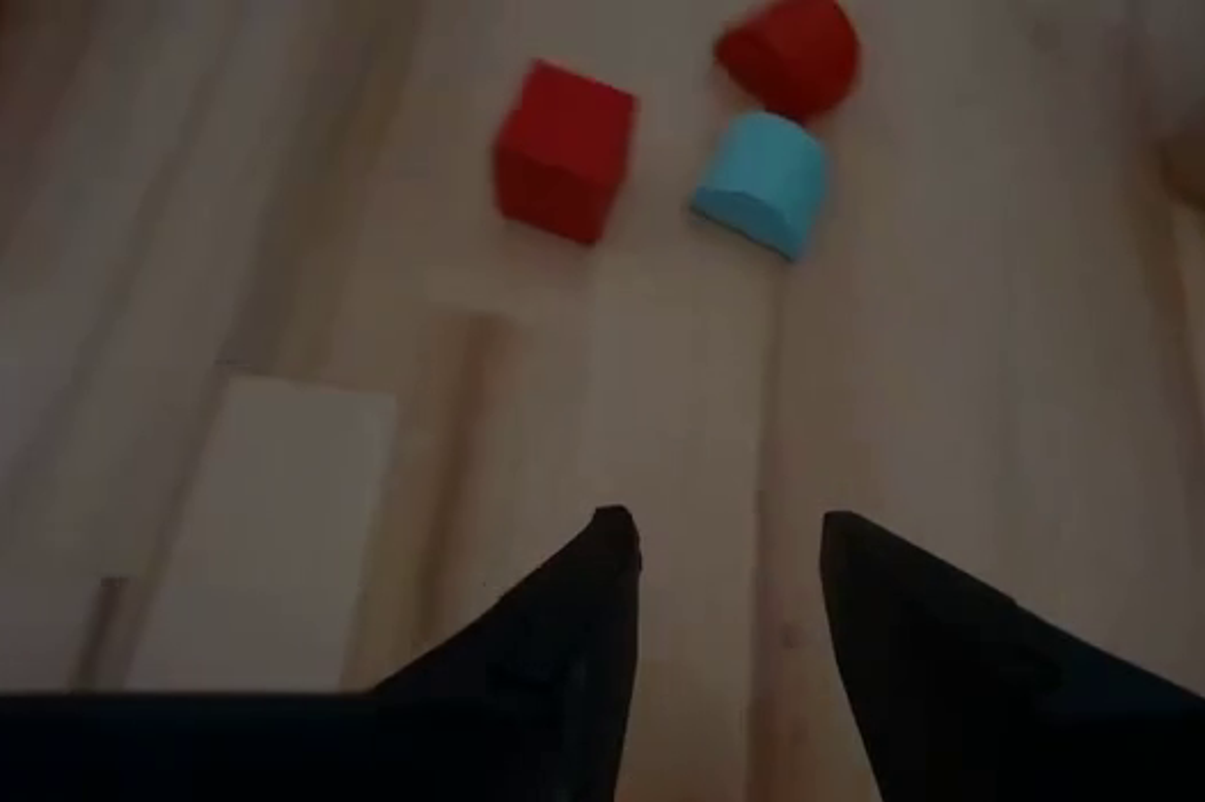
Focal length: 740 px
Jaw opening for the light blue block seen at (764, 186)?

The light blue block seen at (764, 186): about 33 millimetres.

Camera distance of the light blue block seen at (764, 186)?

205 millimetres or so.

what is distance of the red half-round block seen at (789, 53) to the camera

It's roughly 220 millimetres from the lens.

How far is the light blue block seen at (764, 186) from the red half-round block seen at (789, 53)?

About 48 millimetres apart.

